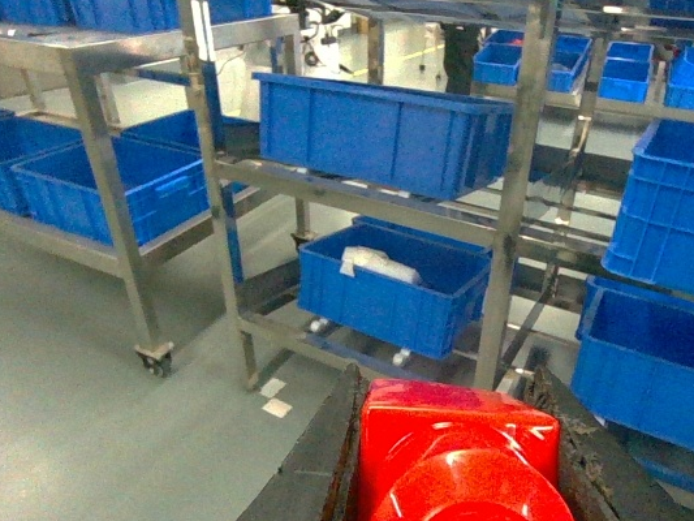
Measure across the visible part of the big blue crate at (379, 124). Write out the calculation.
Physical span ≈ 17.4 cm
Opposite edges: (372, 181), (384, 86)
Apparent span = √((384 − 372)² + (181 − 86)²) = 96 px
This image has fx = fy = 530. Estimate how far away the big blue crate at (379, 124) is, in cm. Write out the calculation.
Distance from the camera = focal length × physical span / apparent span = 530 × 17.4 / 96 = 96.1 cm
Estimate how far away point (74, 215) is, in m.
1.391
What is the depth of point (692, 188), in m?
0.602
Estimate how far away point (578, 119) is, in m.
1.400
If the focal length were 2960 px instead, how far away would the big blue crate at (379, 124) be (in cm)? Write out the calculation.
Distance from the camera = focal length × physical span / apparent span = 2960 × 17.4 / 96 = 536.5 cm
